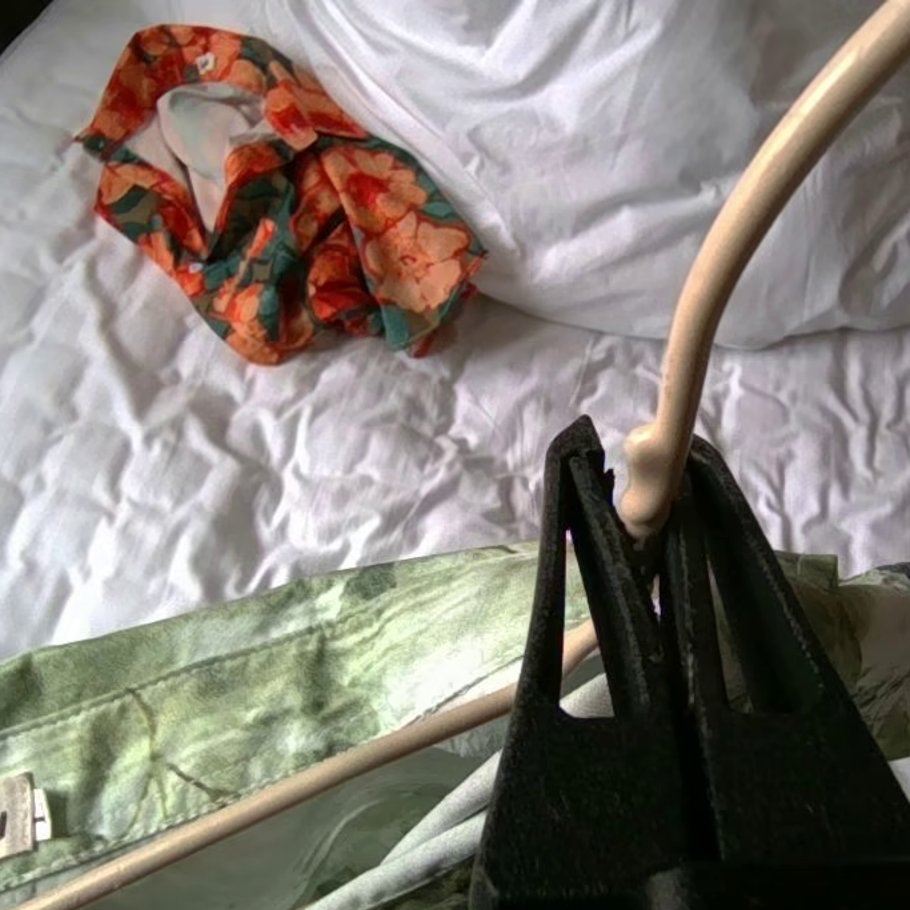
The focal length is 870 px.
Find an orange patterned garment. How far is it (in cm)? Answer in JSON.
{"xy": [324, 244], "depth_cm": 74.2}
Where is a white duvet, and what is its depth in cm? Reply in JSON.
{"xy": [21, 477], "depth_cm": 68.1}
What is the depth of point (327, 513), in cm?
71.0
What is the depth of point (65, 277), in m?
0.784
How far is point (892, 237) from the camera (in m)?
0.823
